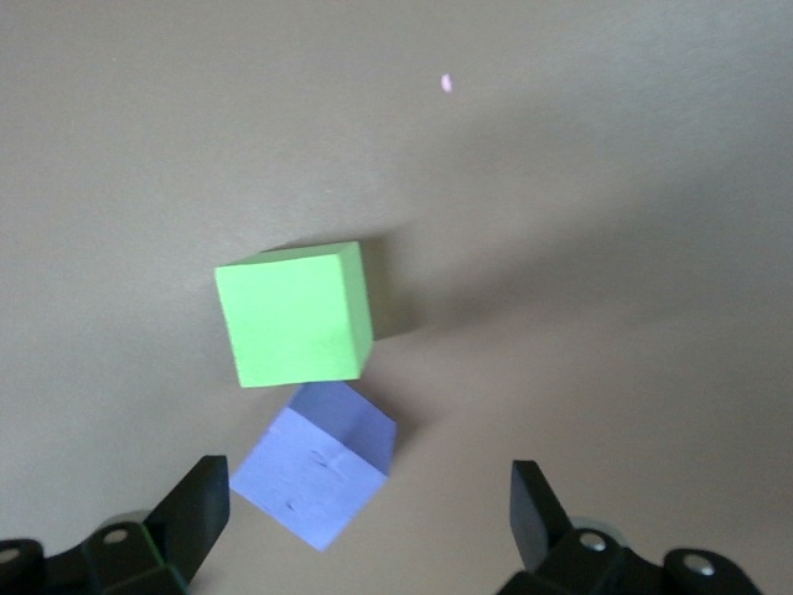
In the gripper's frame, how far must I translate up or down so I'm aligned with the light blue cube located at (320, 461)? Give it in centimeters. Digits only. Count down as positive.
2.4

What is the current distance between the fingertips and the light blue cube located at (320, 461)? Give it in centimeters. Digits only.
8.2

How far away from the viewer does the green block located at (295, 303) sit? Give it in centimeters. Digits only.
22.2

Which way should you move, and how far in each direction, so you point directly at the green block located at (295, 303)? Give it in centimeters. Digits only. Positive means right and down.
[-3.8, -5.7]

